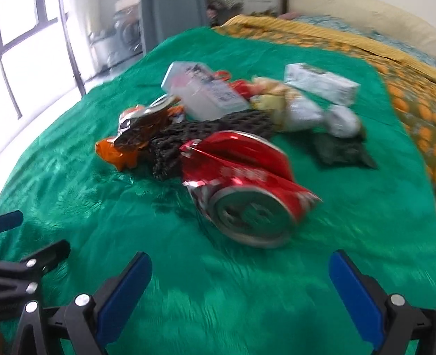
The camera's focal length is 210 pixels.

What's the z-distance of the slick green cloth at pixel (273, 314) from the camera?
10.5 centimeters

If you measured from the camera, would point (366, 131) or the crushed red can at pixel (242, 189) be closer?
the crushed red can at pixel (242, 189)

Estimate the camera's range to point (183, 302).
11.5 centimeters

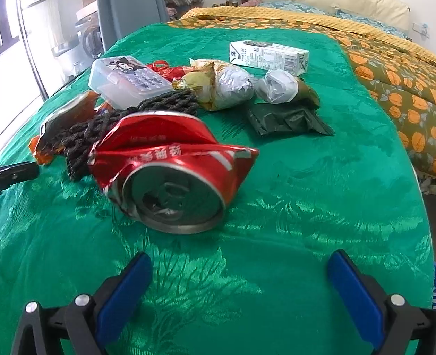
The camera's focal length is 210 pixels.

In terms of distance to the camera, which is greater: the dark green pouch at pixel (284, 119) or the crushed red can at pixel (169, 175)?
the dark green pouch

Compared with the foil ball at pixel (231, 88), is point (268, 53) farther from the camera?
yes

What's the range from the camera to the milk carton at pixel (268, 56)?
26.9 centimeters

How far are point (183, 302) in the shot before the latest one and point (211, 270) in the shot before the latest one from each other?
2.8 centimeters

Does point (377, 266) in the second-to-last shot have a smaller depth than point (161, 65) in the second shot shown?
yes

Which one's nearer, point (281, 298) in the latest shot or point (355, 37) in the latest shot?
point (281, 298) in the latest shot

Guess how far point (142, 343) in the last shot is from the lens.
7.9 centimeters

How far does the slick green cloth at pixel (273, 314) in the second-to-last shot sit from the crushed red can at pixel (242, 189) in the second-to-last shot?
7.8 centimeters

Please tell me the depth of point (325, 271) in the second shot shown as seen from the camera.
9.5 centimeters

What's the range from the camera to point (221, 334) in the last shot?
8.1 centimeters

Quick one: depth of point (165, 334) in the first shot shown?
10.1 centimeters

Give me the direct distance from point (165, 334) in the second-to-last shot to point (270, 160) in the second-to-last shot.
12.9 centimeters

